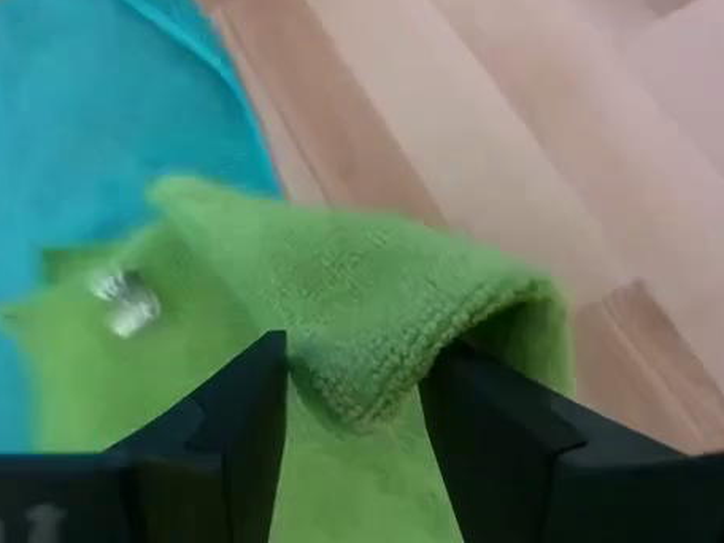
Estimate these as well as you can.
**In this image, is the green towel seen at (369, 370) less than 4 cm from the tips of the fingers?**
yes

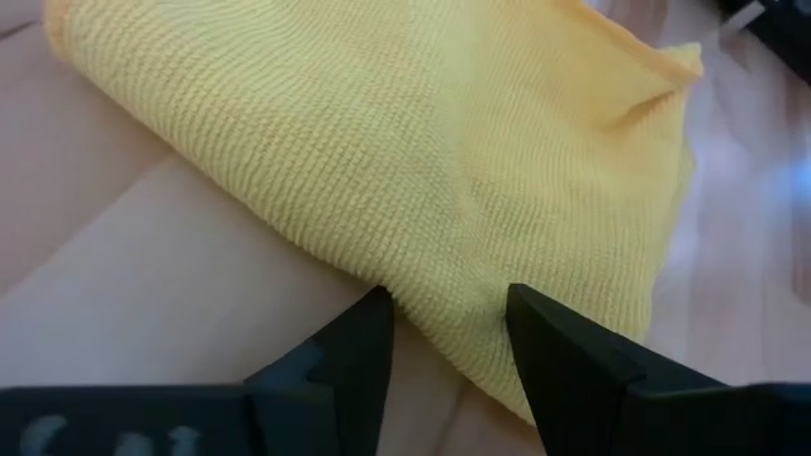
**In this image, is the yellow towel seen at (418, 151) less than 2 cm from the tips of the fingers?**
no

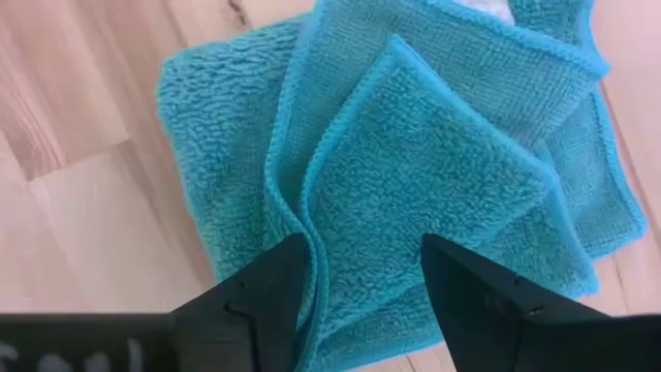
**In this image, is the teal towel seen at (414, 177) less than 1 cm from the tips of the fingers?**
no

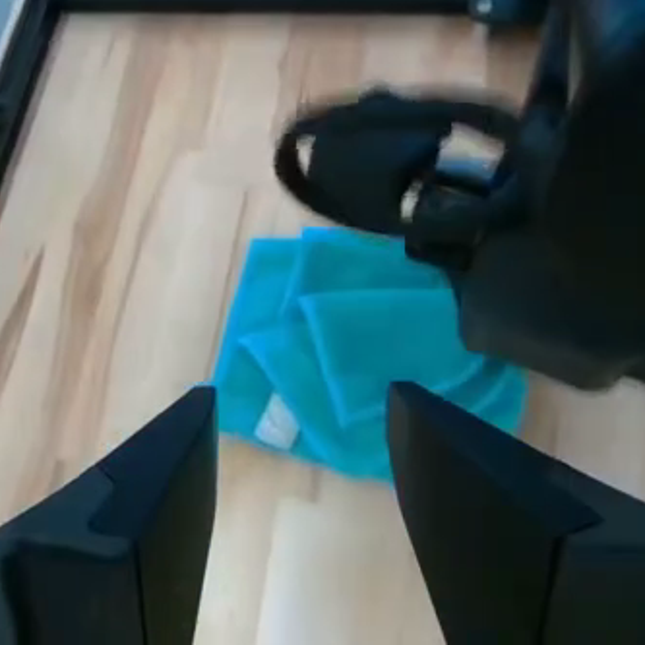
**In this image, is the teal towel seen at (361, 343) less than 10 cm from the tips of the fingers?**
no

